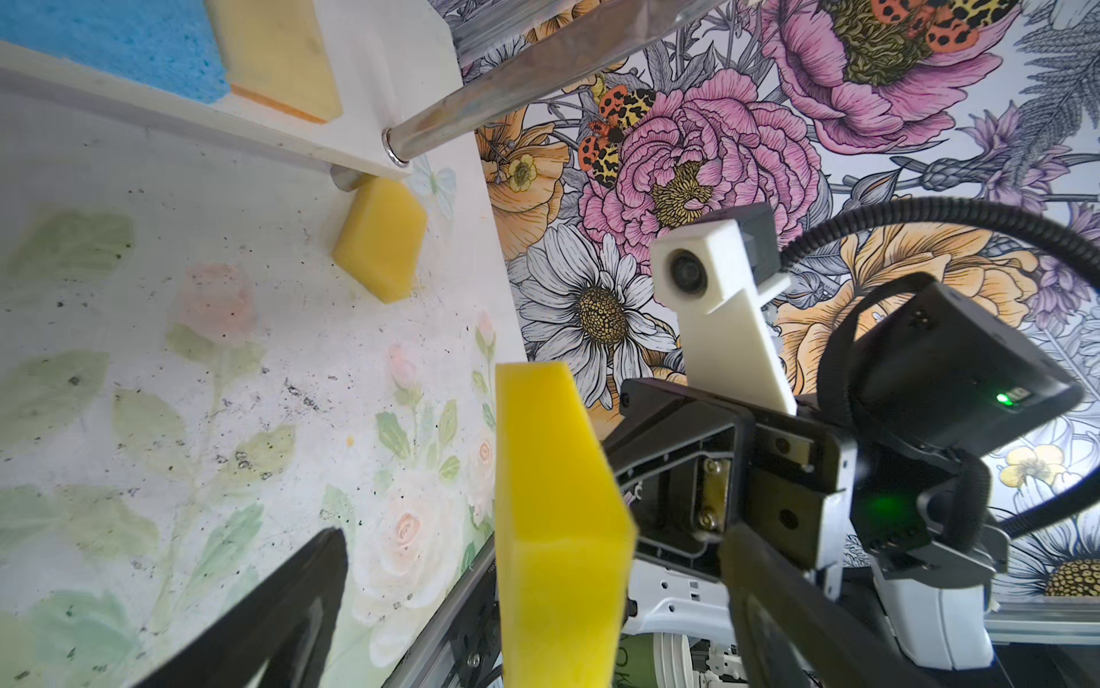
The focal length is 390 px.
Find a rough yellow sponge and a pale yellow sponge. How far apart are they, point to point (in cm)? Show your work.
Rough yellow sponge: pixel (376, 251), depth ≈ 34.4 cm
Pale yellow sponge: pixel (269, 32), depth ≈ 21.0 cm
Difference in the image plane ≈ 8.6 cm
Depth difference = 34.4 - 21.0 = 13.4 cm
Total distance = √(difference in the image plane² + depth difference²) = √(8.6² + 13.4²) = 15.9 cm
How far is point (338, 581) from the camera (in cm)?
9.2
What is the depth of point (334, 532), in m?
0.092
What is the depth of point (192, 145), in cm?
24.4
